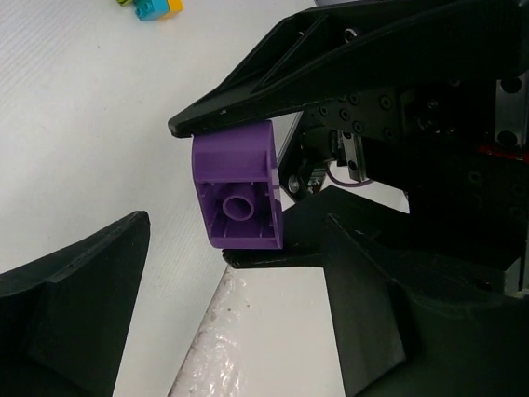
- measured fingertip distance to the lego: 0.020 metres.
